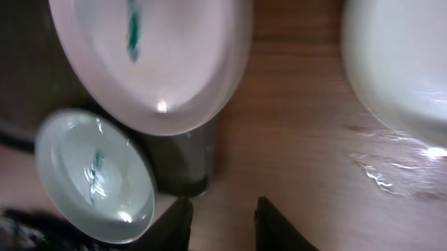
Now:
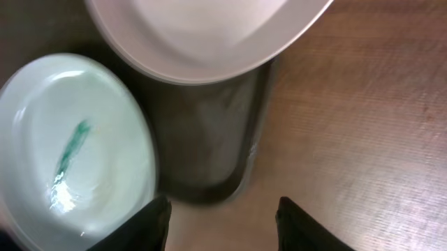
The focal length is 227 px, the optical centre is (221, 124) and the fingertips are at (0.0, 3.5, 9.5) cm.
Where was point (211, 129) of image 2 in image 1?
[184, 150]
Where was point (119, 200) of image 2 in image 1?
[137, 197]
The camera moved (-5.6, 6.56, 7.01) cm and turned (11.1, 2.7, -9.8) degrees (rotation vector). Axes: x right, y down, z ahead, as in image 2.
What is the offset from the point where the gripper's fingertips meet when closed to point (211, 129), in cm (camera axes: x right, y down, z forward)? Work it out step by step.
In image 1: (184, 150)
Lens distortion: small
Corrected for the turn = (184, 150) rotated by (-11.1, -2.7, 9.8) degrees = (163, 188)
Shift in y = 188 − 129 = 59 px
Pixels from centre = 188 − 124 = 64 px
Depth = (focal length × move down − pixels from centre × move ahead) ÷ shift = (227 × 6.56 − 64 × 7.01) ÷ 59 = (1489.12 − 448.64) ÷ 59 = 1040.48 ÷ 59 = 17.6 cm
Right of the camera = (x − centre x) × depth ÷ focal length = (211 − 221) × 17.6 ÷ 227 = -0.8 cm
Down from the camera = (y − centre y) × depth ÷ focal length = (129 − 124) × 17.6 ÷ 227 = 0.4 cm
From the fingertips = (right, down, depth) − fingertips = (-0.8, 0.4, 17.6) − (0.0, 3.5, 9.5) = (-0.8, -3.1, 8.1) cm
Between the fingers? no
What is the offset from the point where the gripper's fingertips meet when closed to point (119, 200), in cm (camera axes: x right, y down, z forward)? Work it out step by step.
In image 1: (137, 197)
Lens distortion: small
Corrected for the turn = (137, 197) rotated by (-11.1, -2.7, 9.8) degrees = (101, 233)
Shift in y = 233 − 200 = 33 px
Pixels from centre = 233 − 124 = 109 px
Depth = (focal length × move down − pixels from centre × move ahead) ÷ shift = (227 × 6.56 − 109 × 7.01) ÷ 33 = (1489.12 − 764.09) ÷ 33 = 725.03 ÷ 33 = 22.0 cm
Right of the camera = (x − centre x) × depth ÷ focal length = (119 − 221) × 22.0 ÷ 227 = -9.9 cm
Down from the camera = (y − centre y) × depth ÷ focal length = (200 − 124) × 22.0 ÷ 227 = 7.4 cm
From the fingertips = (right, down, depth) − fingertips = (-9.9, 7.4, 22.0) − (0.0, 3.5, 9.5) = (-9.9, 3.9, 12.5) cm
Between the fingers? no
